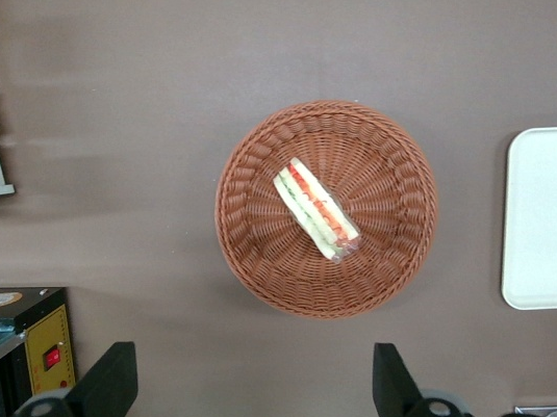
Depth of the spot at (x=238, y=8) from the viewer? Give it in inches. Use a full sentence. The camera sees the spot at (x=238, y=8) at a depth of 21.6 inches.
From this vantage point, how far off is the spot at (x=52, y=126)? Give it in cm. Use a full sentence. Along the camera's viewing axis, the spot at (x=52, y=126) is 58.3 centimetres out.
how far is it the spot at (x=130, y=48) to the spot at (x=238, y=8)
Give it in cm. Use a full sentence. A straight line from the spot at (x=130, y=48) to the spot at (x=238, y=8) would be 15.8 centimetres long.
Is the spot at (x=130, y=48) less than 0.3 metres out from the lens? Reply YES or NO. NO
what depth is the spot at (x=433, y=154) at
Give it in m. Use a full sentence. From the lens, the spot at (x=433, y=154) is about 0.565 metres away.
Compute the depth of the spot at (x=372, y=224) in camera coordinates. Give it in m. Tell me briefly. The depth of the spot at (x=372, y=224) is 0.571 metres.
